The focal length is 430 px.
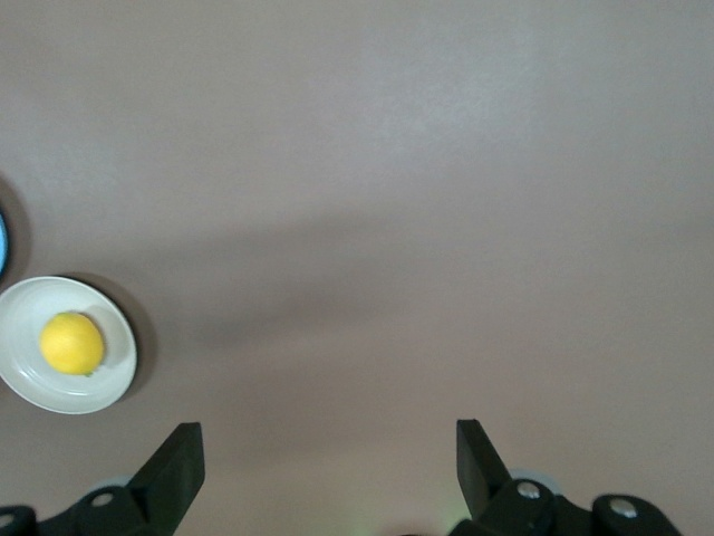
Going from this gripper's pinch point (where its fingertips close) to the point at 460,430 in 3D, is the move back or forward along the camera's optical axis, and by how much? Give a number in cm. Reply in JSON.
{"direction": "back", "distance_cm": 2.1}

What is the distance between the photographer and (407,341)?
57.0cm

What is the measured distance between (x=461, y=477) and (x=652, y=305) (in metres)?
0.526

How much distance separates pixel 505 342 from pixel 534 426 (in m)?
0.133

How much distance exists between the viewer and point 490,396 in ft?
1.914

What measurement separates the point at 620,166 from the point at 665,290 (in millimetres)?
170

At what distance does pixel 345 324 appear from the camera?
0.569 metres

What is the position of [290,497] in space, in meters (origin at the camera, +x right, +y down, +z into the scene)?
(-0.103, 0.337, 0.635)

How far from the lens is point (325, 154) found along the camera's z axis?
52.0 cm

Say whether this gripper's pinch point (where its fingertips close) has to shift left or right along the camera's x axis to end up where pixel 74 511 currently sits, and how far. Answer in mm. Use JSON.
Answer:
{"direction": "left", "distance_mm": 56}

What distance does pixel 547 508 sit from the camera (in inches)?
3.86

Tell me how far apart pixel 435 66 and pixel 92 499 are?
0.507 metres

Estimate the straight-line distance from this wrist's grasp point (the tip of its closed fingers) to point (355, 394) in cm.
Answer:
44.2

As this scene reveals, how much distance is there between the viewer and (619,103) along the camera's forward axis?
0.492 m

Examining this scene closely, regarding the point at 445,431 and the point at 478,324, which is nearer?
the point at 478,324

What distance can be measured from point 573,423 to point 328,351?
0.351 meters

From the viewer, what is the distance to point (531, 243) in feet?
1.754

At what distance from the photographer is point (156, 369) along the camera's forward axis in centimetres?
59.5

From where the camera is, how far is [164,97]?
1.675ft

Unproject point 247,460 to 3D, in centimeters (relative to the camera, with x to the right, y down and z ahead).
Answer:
(-16.3, 27.6, 62.3)

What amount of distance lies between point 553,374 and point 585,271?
0.469 feet

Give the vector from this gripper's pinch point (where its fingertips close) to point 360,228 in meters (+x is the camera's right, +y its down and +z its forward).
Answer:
(0.012, -0.111, 0.376)

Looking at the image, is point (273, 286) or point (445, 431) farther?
point (445, 431)

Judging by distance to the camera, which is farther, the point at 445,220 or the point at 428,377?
the point at 428,377

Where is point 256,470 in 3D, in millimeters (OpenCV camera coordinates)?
(-151, 293, 626)
